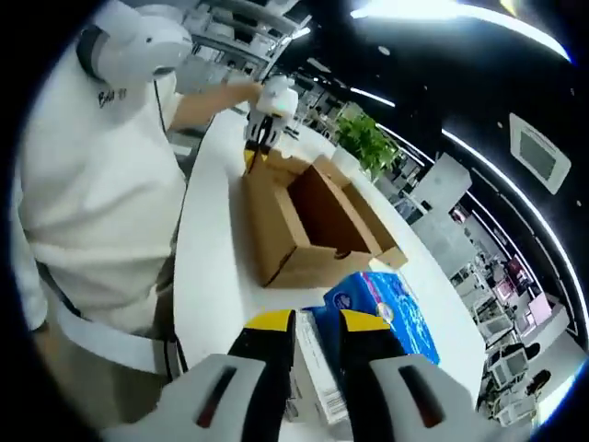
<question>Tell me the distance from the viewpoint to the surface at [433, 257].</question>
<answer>Somewhere near 1.027 meters.</answer>
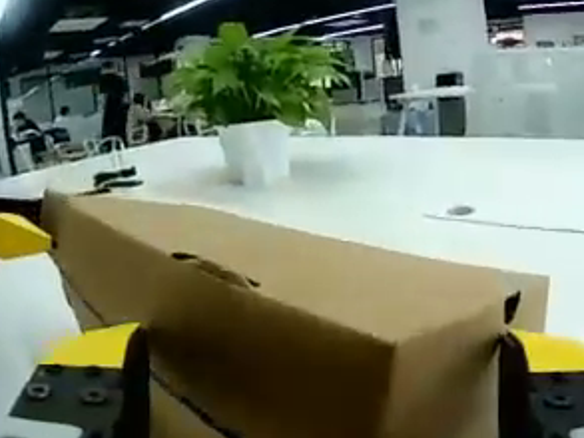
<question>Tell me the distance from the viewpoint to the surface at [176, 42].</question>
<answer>Somewhere near 5.196 meters.</answer>
